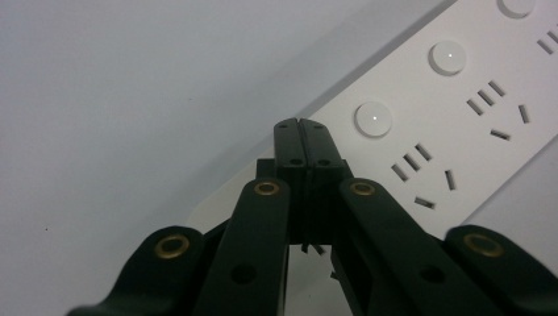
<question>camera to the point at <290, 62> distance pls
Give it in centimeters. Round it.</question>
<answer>15</answer>
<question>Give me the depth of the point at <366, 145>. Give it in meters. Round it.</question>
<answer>0.11</answer>
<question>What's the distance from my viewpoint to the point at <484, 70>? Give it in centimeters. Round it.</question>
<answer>12</answer>
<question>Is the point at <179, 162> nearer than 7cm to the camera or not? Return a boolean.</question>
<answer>False</answer>
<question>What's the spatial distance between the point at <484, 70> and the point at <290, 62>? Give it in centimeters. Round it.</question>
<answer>9</answer>
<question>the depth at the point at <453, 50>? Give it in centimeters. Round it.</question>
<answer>12</answer>
